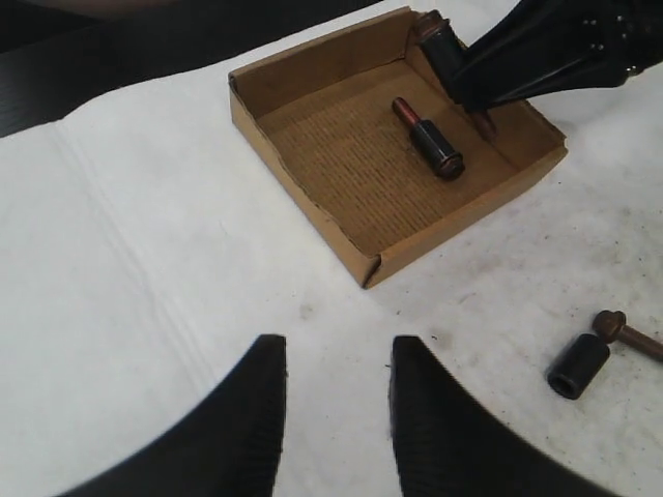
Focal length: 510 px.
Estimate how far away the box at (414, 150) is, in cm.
33.2
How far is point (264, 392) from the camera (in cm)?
8.9
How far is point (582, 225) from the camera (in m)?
0.337
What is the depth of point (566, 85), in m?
0.246
